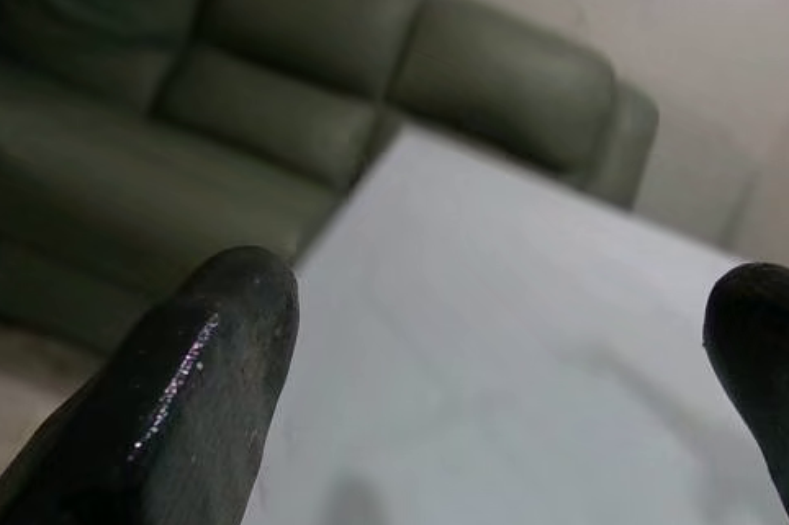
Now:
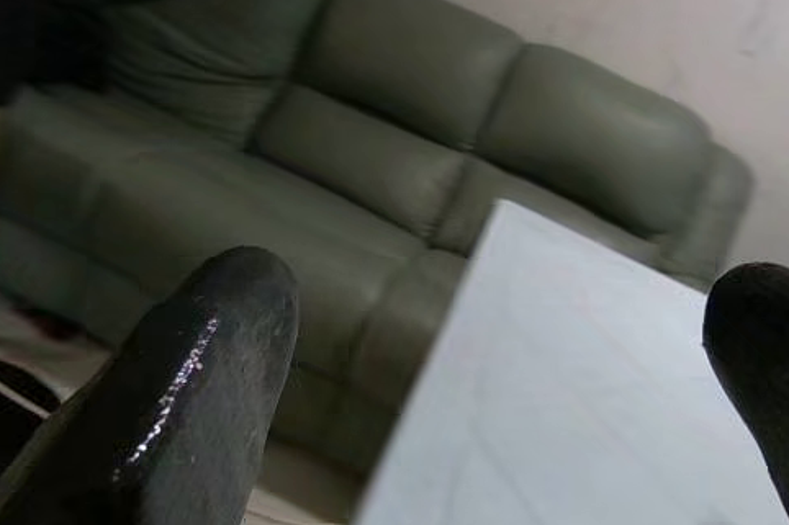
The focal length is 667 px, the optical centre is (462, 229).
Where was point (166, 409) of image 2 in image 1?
on the gripper
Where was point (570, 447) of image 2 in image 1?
[461, 310]
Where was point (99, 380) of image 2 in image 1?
on the gripper
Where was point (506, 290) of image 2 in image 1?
[406, 198]
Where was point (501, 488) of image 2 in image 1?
[389, 336]
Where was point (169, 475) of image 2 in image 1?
on the gripper
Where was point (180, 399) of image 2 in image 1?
on the gripper
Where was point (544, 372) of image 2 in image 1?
[440, 257]
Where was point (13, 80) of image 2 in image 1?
out of view
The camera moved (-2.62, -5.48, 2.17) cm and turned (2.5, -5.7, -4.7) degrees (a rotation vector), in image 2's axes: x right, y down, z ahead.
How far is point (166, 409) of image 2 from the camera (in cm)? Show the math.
Same point in image 1: it moves with the camera, so can't triangulate
Estimated depth ≈ 6.0 cm
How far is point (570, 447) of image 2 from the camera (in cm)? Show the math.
Same point in image 1: (461, 310)
Lens distortion: small
Corrected for the turn = (461, 310) rotated by (-2.5, 5.7, 4.7) degrees = (520, 342)
Shift in y = 342 - 447 = -105 px
Pixels from centre = 342 - 229 = 113 px
Depth = (focal length × move down - pixels from centre × move ahead) / shift = (667 × (-5.48) - 113 × 2.17) / (-105) = (-3655.16 - 245.21) / (-105) = -3900.37 / (-105) = 37.1 cm
